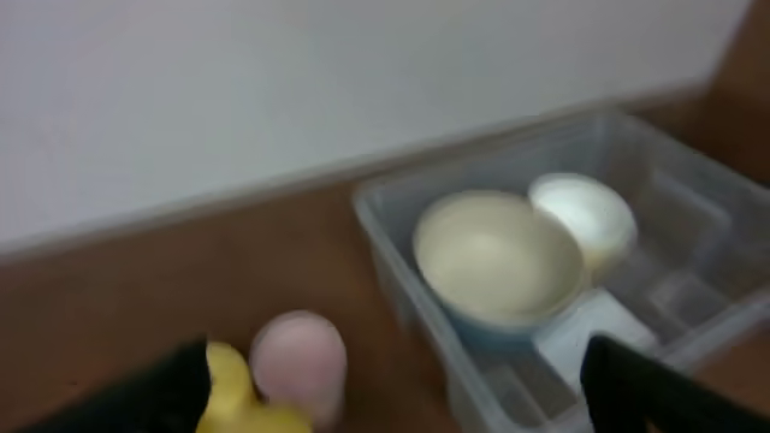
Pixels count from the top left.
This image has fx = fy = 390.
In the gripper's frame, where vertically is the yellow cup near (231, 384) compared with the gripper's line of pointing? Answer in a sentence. I'd say 0.192m down.
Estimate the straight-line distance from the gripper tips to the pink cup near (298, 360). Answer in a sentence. The fingertips are 0.273m from the pink cup near (298, 360).
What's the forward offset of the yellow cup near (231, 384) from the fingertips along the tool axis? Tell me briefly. About 0.156m.
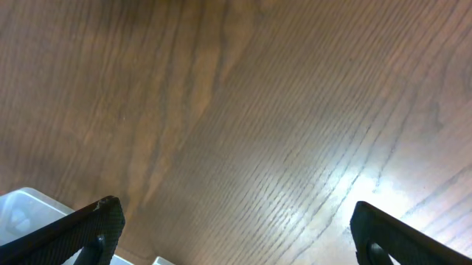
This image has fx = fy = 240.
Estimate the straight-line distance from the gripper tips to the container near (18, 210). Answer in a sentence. The fingertips are 0.295m from the container near (18, 210).
